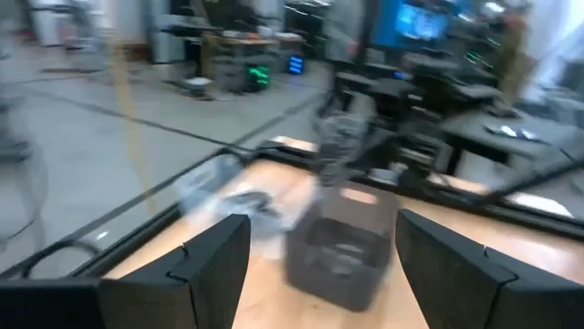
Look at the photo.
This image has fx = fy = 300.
Do you think the point at (293, 59) or the point at (75, 123) is closer to the camera?
The point at (75, 123)
Where along the depth axis is the point at (320, 316), counting from the camera, in cm?
37 cm
How far from the camera would you say the point at (224, 114) is, in cm?
387 cm
Which is at less depth: the point at (131, 36) or the point at (212, 71)?
The point at (212, 71)
How much distance lies between the point at (21, 70) and the point at (293, 59), point to point, in cm?
442 cm
the camera and the point at (21, 70) less than 1000 cm apart?
Yep
how far the point at (131, 36) from the point at (212, 71)
(in cm)
209 cm
